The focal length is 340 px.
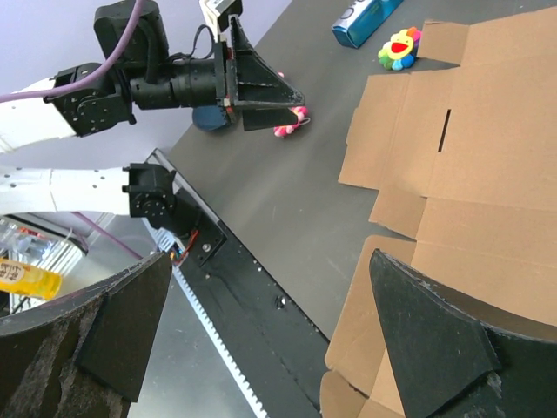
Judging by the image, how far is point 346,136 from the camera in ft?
1.748

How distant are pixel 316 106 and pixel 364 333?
389 millimetres

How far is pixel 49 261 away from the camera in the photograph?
0.904 metres

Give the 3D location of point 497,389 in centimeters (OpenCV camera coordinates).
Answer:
(4.3, 3.5, 6.6)

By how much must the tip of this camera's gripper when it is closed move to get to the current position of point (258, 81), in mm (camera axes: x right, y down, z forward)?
(-20, -168, 237)

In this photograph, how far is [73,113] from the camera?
1.311 ft

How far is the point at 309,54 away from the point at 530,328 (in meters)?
0.694

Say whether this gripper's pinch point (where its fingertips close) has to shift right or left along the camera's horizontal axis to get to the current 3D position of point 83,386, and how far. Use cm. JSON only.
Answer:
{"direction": "left", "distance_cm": 4.4}

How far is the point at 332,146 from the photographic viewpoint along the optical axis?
539 mm

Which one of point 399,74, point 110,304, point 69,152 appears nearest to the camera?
point 110,304

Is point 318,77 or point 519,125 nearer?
point 519,125

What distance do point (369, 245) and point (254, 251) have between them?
0.198 meters

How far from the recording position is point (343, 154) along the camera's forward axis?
20.50 inches

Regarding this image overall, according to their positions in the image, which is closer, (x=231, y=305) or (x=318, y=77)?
(x=231, y=305)

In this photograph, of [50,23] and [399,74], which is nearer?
[399,74]

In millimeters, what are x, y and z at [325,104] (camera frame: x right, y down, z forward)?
(80, -185, 589)

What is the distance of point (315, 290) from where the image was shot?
17.69 inches

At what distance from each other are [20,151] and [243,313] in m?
0.591

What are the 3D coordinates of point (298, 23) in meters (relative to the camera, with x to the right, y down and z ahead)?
(0.045, -0.415, 0.747)

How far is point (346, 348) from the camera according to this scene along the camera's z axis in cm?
38.2

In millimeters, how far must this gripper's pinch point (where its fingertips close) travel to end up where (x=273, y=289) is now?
346

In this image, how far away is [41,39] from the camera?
631 millimetres

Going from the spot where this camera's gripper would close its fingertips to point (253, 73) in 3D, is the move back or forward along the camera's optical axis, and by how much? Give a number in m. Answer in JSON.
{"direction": "forward", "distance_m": 0.236}

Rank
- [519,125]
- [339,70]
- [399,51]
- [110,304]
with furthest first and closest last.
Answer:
[339,70] → [399,51] → [519,125] → [110,304]

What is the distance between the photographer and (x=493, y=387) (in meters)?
0.067

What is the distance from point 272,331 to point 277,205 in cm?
19.6

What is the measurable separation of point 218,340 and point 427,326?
44.9 centimetres
